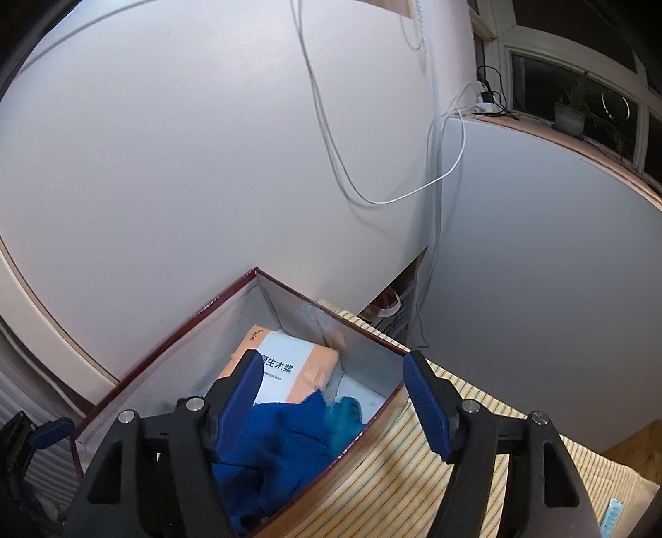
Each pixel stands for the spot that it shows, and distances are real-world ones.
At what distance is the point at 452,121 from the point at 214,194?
0.44 metres

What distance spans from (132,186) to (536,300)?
0.67m

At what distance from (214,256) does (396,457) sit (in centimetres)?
25.0

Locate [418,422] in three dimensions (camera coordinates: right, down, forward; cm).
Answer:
(8.6, 13.1, 21.0)

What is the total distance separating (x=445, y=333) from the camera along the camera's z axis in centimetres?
70.4

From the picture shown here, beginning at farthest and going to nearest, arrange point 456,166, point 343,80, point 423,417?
point 456,166 > point 343,80 > point 423,417

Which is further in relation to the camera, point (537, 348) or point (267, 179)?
point (537, 348)

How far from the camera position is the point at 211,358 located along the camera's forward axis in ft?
0.81

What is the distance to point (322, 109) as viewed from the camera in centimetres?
21.4

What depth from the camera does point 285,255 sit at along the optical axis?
0.28 m

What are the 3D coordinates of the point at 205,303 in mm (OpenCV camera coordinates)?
(-121, 15, 226)

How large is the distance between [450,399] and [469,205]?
48.9 centimetres

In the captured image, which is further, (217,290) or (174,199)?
(217,290)

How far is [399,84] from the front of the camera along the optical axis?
26.2 cm

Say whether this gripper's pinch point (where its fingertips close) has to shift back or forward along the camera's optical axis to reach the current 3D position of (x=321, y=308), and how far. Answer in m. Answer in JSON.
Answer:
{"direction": "forward", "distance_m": 0.071}

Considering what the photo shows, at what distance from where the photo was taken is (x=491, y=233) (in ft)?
1.43

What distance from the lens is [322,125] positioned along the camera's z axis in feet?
0.74

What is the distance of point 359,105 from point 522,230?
378mm

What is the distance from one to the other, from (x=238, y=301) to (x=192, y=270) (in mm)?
61

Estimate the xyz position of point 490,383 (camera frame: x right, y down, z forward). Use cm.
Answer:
(51.7, 30.5, 65.4)

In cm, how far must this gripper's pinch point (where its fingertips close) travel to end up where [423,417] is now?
6.1

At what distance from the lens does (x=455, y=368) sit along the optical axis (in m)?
0.76

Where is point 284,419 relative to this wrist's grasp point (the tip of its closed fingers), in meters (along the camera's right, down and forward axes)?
(-0.035, 0.063, 0.042)

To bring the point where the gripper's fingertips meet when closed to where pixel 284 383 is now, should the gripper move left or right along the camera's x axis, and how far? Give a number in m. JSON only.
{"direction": "left", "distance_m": 0.041}

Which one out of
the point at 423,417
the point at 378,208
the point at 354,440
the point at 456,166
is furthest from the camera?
the point at 456,166

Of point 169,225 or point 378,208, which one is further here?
point 378,208

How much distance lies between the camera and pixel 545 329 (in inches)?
16.51
